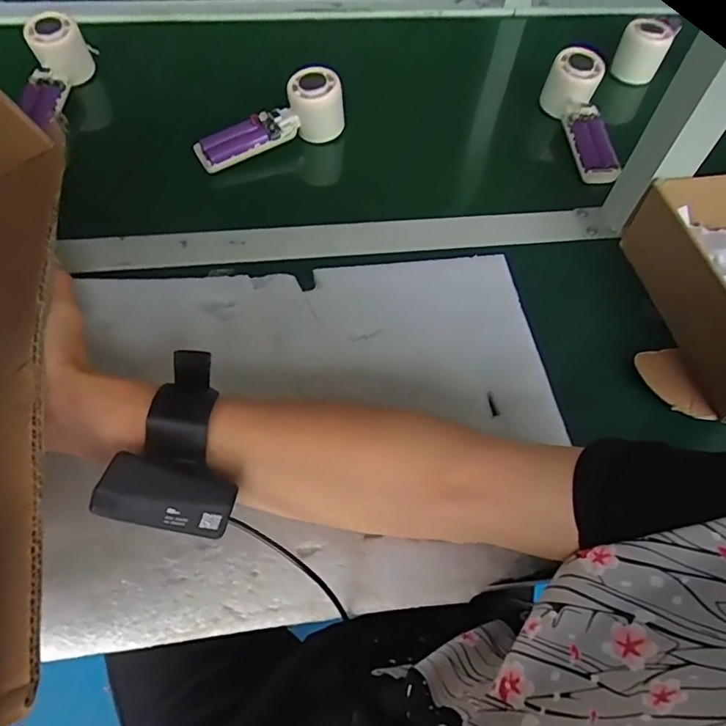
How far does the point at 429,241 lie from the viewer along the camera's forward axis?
49.9 cm

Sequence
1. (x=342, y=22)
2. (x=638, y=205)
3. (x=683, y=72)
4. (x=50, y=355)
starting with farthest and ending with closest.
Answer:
(x=342, y=22) → (x=638, y=205) → (x=683, y=72) → (x=50, y=355)

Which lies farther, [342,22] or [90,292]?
[342,22]

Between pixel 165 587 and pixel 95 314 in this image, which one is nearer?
pixel 165 587

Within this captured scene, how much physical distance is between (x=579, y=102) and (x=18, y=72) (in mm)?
702

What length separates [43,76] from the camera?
57.5 cm

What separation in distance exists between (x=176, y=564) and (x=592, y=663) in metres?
0.246

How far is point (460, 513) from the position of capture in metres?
0.298

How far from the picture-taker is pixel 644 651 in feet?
0.717

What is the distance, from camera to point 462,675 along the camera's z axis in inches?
12.63

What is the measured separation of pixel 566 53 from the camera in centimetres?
58.5

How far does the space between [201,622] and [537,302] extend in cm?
37.4

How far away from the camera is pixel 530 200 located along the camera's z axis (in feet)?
2.496

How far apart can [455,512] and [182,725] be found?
12.68 inches

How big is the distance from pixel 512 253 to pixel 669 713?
15.52 inches

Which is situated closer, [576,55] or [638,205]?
[638,205]

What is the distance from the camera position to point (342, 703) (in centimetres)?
35.0

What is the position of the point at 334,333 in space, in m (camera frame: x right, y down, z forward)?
(-0.024, -0.025, 0.434)

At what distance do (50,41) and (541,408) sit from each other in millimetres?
640

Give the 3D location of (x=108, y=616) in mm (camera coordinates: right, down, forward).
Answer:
(-157, 157, 322)

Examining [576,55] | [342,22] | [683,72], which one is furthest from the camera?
[342,22]

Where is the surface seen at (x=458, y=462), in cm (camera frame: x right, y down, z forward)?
(5.5, 5.7, 30.0)
